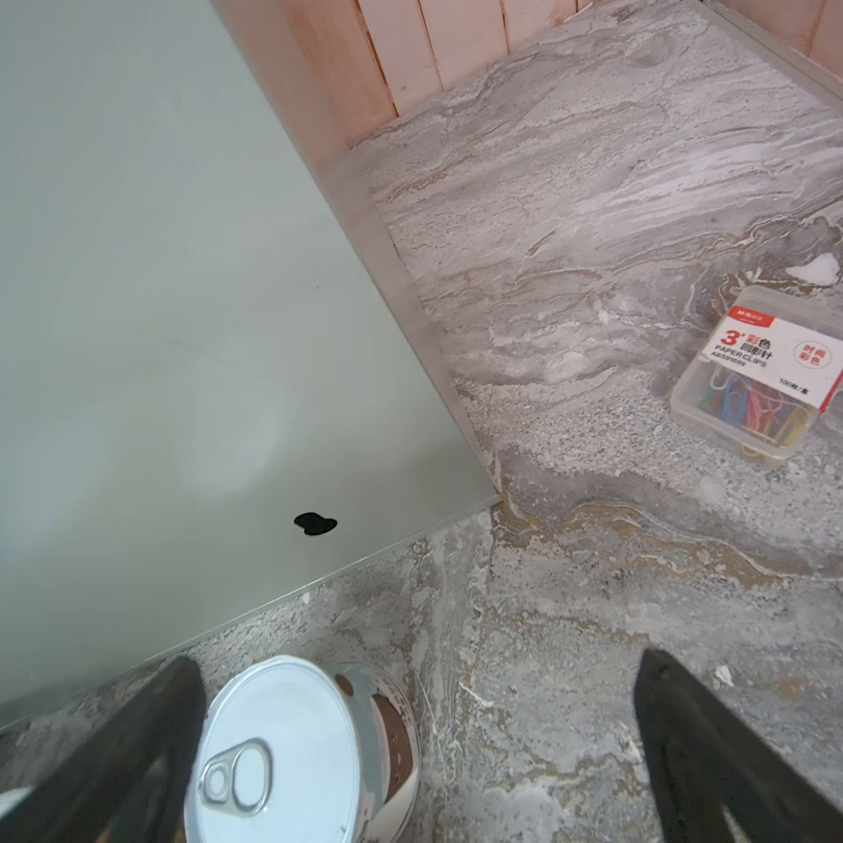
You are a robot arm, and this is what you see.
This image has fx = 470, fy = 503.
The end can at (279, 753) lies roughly 4.5 inches from the fingertips.
